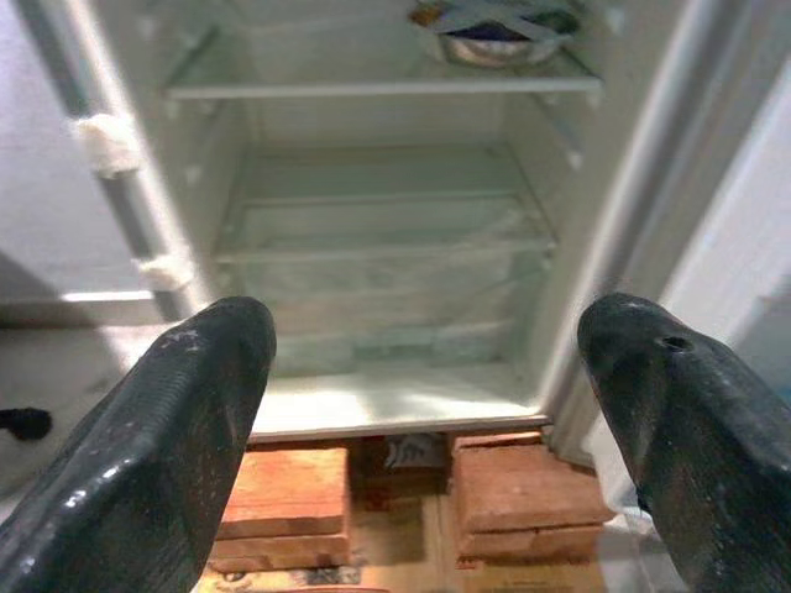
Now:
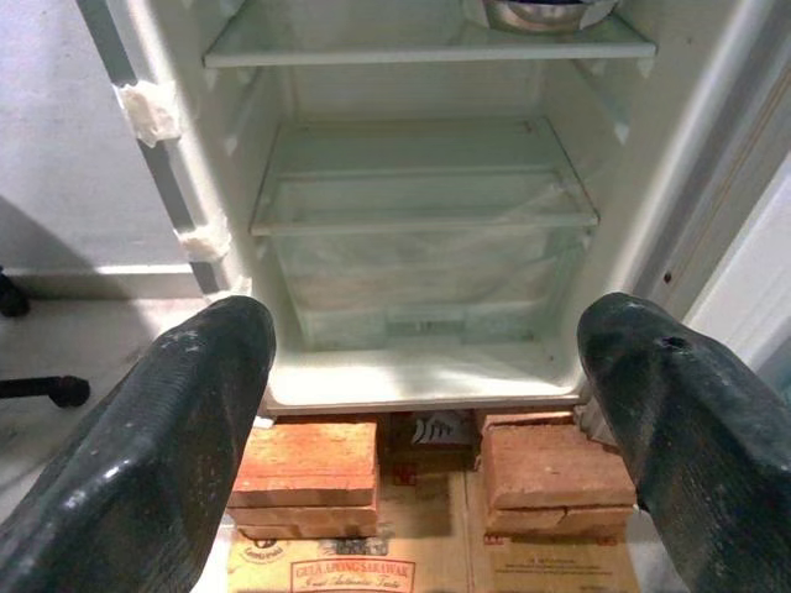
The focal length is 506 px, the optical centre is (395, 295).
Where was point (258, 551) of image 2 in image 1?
[227, 585]
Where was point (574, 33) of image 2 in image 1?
[525, 69]
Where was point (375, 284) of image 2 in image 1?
[342, 309]
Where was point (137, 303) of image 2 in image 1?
[104, 330]
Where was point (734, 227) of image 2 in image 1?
[680, 251]
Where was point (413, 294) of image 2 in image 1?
[380, 318]
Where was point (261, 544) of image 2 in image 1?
[230, 577]
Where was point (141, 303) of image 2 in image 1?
[108, 330]
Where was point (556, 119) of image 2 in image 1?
[517, 146]
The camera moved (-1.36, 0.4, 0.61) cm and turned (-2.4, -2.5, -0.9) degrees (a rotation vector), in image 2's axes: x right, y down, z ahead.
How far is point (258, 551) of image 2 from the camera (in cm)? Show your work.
Same point in image 1: (227, 585)
Lens distortion: small
Corrected for the turn = (227, 585) rotated by (2.4, 2.5, 0.9) degrees = (250, 551)
Disparity in x = 250 - 258 = -8 px, too small to triangulate
Estimated depth ≈ 74.8 cm
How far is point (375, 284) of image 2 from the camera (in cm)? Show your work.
Same point in image 1: (342, 309)
Lens distortion: small
Corrected for the turn = (342, 309) rotated by (2.4, 2.5, 0.9) degrees = (364, 287)
Disparity in x = 364 - 375 = -11 px
Pixels from centre = 364 - 395 = -31 px
Depth = (focal length * move right - pixels from centre * move ahead) / disparity = (506 * (-1.36) - (-31) * 0.61) / (-11) = (-688.16 - (-18.91)) / (-11) = -669.25 / (-11) = 60.8 cm
